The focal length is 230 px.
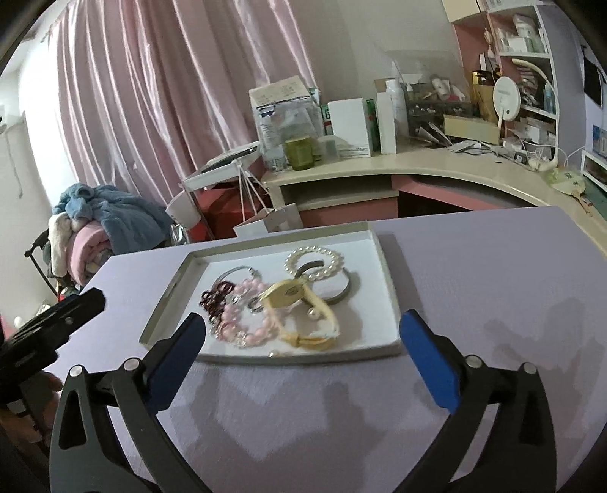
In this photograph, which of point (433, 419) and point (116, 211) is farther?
point (116, 211)

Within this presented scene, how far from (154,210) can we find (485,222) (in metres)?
1.345

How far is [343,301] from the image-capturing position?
247 mm

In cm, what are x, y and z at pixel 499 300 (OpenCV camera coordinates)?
(21.3, 5.9, 18.2)

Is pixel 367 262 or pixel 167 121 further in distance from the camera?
pixel 167 121

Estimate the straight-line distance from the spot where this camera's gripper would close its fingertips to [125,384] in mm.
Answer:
100

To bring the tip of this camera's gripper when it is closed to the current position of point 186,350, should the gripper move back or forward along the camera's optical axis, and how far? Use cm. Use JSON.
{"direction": "back", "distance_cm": 4.5}

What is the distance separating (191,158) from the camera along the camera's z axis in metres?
0.934

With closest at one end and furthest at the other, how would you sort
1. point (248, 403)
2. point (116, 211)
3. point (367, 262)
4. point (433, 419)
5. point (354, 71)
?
point (433, 419), point (248, 403), point (367, 262), point (354, 71), point (116, 211)

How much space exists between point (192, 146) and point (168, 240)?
53.3 cm

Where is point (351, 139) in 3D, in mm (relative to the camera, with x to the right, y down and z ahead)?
(145, -324, 647)

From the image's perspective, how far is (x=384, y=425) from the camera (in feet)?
0.439

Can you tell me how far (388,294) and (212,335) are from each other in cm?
20.4

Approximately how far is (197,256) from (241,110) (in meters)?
0.772

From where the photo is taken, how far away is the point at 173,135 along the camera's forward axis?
849 mm

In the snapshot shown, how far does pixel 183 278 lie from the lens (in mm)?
334

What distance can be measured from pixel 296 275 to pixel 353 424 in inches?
7.03

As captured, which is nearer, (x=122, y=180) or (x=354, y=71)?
(x=354, y=71)

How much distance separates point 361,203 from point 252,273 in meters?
0.471

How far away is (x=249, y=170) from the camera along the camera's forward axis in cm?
63.9

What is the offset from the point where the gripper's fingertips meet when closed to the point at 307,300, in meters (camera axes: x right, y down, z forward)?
(0.003, 0.021, 0.119)

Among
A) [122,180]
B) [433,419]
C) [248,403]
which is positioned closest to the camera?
[433,419]

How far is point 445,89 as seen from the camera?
643 millimetres

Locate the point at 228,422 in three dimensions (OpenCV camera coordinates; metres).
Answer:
(-0.067, 0.158, 0.158)

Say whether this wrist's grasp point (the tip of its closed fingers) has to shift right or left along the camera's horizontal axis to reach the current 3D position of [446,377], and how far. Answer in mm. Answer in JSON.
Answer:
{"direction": "right", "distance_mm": 49}

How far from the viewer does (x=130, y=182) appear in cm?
105.0

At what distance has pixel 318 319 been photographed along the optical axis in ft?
0.774
